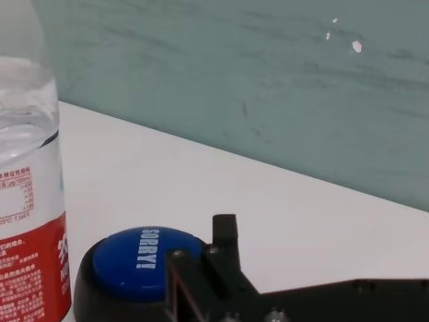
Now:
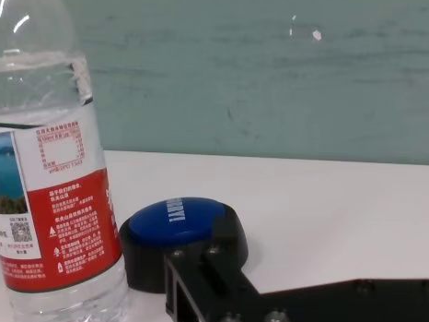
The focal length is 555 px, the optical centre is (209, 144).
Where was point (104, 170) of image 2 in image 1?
[61, 216]
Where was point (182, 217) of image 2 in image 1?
[152, 264]
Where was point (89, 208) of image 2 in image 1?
[32, 266]
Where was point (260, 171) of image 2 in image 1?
[264, 184]
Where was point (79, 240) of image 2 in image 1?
[14, 302]
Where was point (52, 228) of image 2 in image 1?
out of view
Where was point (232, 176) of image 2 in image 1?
[232, 185]
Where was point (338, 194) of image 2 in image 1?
[342, 239]
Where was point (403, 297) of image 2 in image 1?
on the gripper
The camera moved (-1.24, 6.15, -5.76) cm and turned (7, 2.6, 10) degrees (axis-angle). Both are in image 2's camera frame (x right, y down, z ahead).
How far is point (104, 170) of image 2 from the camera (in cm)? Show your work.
Match in image 1: (61, 216)
Lens distortion: small
With the camera's turn undone = (61, 216) rotated by (-7, -2.6, -10) degrees = (51, 316)
Shift in y = 316 - 170 = 146 px
Pixels from centre = 316 - 144 = 172 px
Depth = (focal length × move down - pixels from centre × move ahead) / shift = (555 × 6.15 - 172 × (-5.76)) / 146 = (3413.25 - (-990.72)) / 146 = 4403.97 / 146 = 30.2 cm
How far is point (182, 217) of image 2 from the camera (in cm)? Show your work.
Match in image 1: (152, 264)
Lens distortion: small
With the camera's turn undone = (152, 264) rotated by (-7, -2.6, -10) degrees = (153, 349)
Shift in y = 349 - 217 = 132 px
Pixels from centre = 349 - 144 = 205 px
Depth = (focal length × move down - pixels from centre × move ahead) / shift = (555 × 6.15 - 205 × (-5.76)) / 132 = (3413.25 - (-1180.8)) / 132 = 4594.05 / 132 = 34.8 cm
